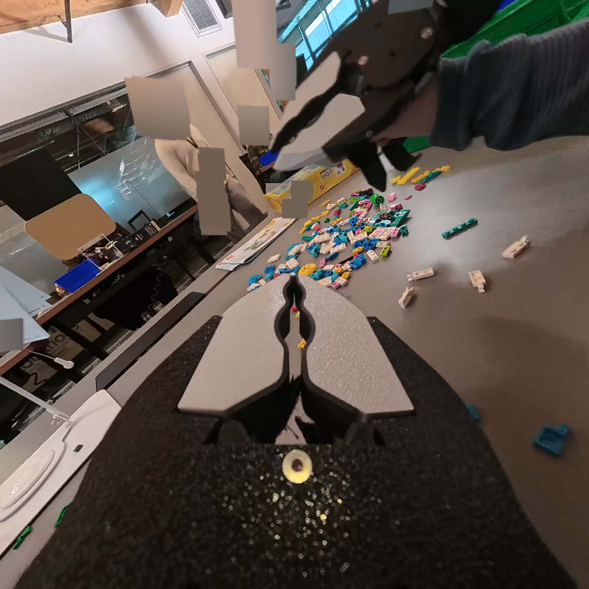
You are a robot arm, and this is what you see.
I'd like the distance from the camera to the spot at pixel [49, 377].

Around 119.2 inches.

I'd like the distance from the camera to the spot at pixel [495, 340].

Around 6.2 inches.

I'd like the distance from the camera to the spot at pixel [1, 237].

Around 106.2 inches.

